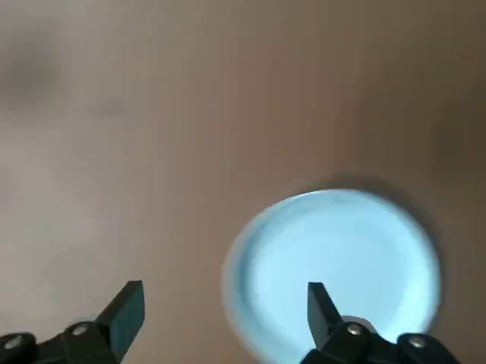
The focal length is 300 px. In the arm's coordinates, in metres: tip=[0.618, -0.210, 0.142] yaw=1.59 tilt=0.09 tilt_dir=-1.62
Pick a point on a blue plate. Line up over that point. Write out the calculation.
Blue plate: pixel (334, 265)
Where the gripper would land: (247, 223)
Gap right in the picture ≈ 0.084 m
Gap up in the picture ≈ -0.041 m
Picture right, in the arm's axes = (cos(yaw), sin(yaw)) = (cos(1.59), sin(1.59)) = (-0.019, 1.000)
Picture up, in the arm's axes = (-sin(yaw), cos(yaw)) = (-1.000, -0.019)
Move = gap right * picture right + gap up * picture up = 0.084 * (-0.019, 1.000) + (-0.041) * (-1.000, -0.019) = (0.039, 0.085) m
Target = tip + move = (0.618, -0.210) + (0.039, 0.085) = (0.657, -0.125) m
Distance to move = sqrt(0.039^2 + 0.085^2) = 0.094 m
Lined up before the move (within 0.02 m)? 0.094 >= 0.02, so no
